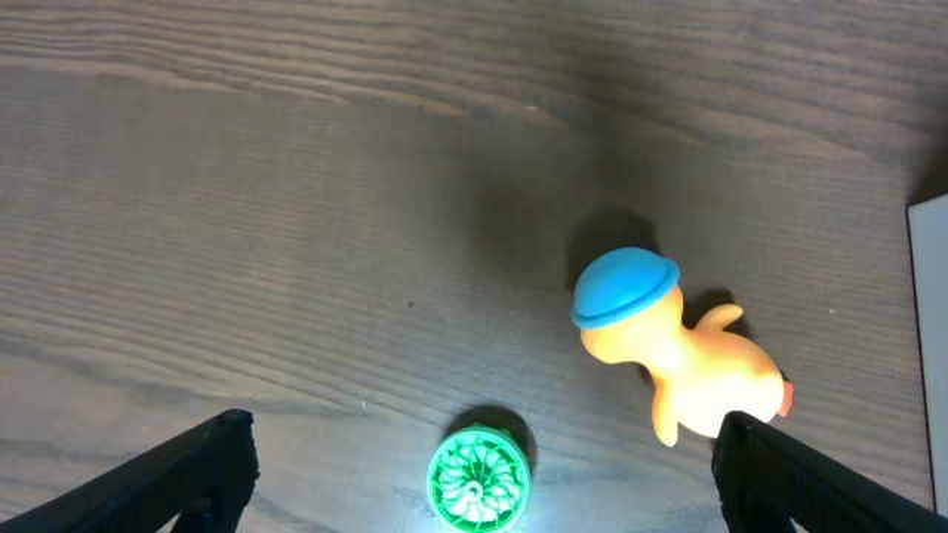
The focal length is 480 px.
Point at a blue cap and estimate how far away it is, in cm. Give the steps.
Position in the image: (630, 279)
Edges: (573, 307), (670, 259)
Span in the image = √((670 - 573)² + (307 - 259)²) = 108 px
Physical span ≈ 4.9 cm
Distance = focal length · physical span / span in the image = 480 · 4.9 / 108 = 21.8 cm
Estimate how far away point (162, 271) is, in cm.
29.9
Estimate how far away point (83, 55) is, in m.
0.331
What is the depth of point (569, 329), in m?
0.262
